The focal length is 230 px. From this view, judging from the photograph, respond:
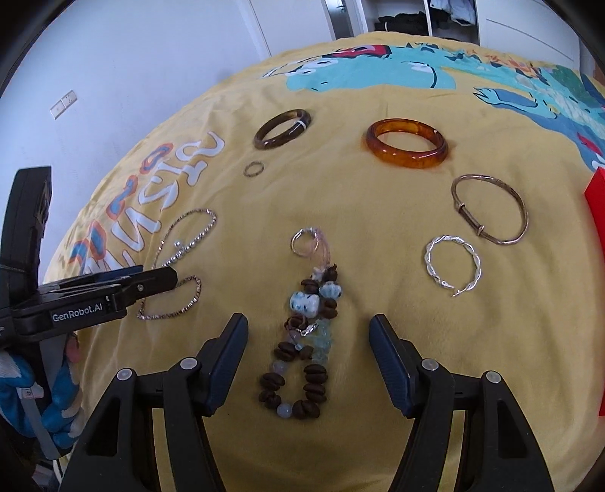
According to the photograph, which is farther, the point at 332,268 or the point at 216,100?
the point at 216,100

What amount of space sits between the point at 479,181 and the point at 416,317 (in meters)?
0.127

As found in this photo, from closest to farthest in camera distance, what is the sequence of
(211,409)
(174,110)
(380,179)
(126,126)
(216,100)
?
(211,409)
(380,179)
(216,100)
(126,126)
(174,110)

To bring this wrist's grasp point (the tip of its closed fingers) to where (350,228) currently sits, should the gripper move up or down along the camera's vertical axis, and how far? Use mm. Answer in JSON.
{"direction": "up", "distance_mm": 56}

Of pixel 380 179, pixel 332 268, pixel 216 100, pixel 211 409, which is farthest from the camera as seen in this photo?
pixel 216 100

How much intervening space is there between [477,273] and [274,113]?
1.008 ft

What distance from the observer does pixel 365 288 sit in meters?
0.123

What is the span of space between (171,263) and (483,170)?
0.894 ft

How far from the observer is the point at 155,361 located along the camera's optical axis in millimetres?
122

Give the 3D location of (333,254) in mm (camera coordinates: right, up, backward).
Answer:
(15, 3, -139)

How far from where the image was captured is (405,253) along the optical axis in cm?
12.9

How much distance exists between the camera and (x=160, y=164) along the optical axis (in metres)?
0.283

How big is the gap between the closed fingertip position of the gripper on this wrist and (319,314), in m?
0.013

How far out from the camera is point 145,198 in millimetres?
238

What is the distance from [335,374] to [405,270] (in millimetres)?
68

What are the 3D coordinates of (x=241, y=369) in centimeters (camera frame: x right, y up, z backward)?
(-3.6, -6.0, -11.2)

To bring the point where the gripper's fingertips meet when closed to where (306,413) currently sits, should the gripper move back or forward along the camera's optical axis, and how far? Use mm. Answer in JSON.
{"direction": "back", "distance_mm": 38}

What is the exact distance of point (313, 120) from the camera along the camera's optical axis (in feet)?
0.768

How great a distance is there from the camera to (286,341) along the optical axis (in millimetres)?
116

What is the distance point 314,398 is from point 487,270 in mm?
120

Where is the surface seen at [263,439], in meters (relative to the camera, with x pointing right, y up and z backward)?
(-0.022, -0.089, -0.088)

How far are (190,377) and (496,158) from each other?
0.261 m

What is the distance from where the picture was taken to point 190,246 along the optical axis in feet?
0.570

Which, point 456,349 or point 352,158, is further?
point 352,158

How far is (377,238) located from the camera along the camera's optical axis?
0.453 feet

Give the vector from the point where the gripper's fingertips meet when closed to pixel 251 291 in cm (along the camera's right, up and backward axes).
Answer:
(-3.5, 1.6, -0.8)

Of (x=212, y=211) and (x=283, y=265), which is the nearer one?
(x=283, y=265)
